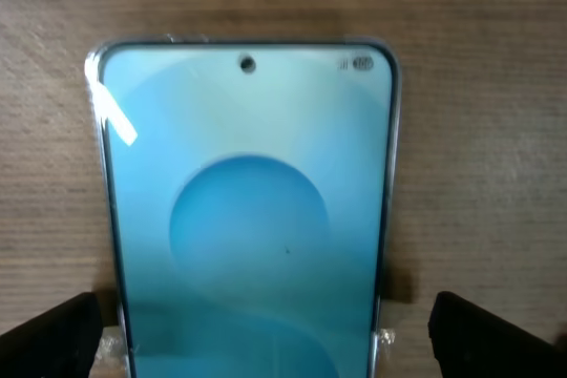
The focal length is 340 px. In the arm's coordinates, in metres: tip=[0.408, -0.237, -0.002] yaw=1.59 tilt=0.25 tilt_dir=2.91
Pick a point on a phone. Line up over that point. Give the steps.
Phone: pixel (268, 352)
Where the gripper would land: (264, 310)
Error right in the picture ≈ 0.001 m
Error up in the picture ≈ -0.013 m
Picture right, in the arm's axes = (cos(yaw), sin(yaw)) = (cos(1.59), sin(1.59)) = (-0.019, 1.000)
Picture up, in the arm's axes = (-sin(yaw), cos(yaw)) = (-1.000, -0.019)
Move = error right × picture right + error up × picture up = 0.001 × (-0.019, 1.000) + (-0.013) × (-1.000, -0.019) = (0.013, 0.001) m
New position = tip + move = (0.408, -0.237) + (0.013, 0.001) = (0.421, -0.236) m
Distance to move = √(0.013² + 0.001²) = 0.013 m
Lined up to begin with (within 0.02 m)? 0.013 < 0.02, so yes
